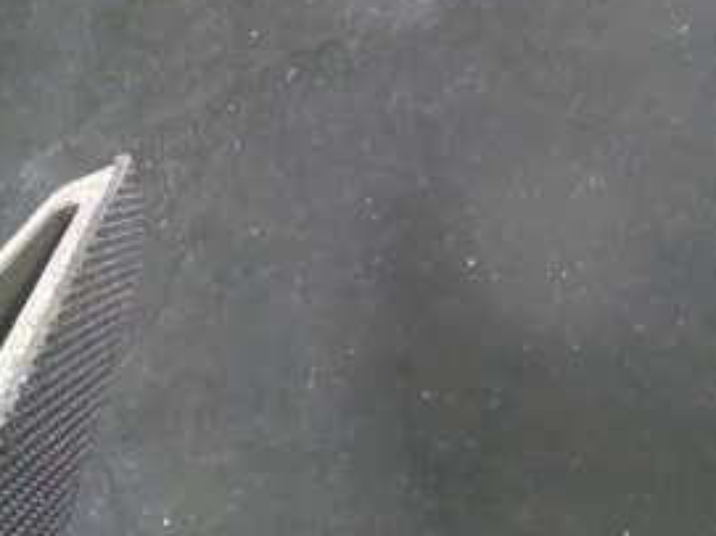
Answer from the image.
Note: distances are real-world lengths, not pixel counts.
distance from point (x=577, y=394) to point (x=326, y=14): 121 millimeters
Euclidean distance point (x=365, y=40) to point (x=249, y=3): 34 millimeters
est. distance point (x=431, y=175) to point (x=191, y=215): 61 millimeters
